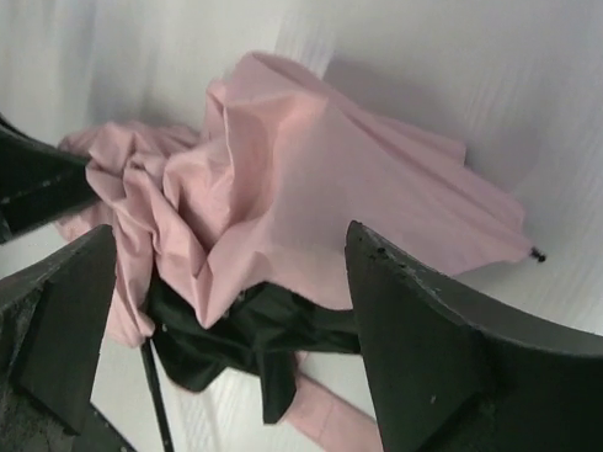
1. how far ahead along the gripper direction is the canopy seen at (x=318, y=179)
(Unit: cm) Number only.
4.3
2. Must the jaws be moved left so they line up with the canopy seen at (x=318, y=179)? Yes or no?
No
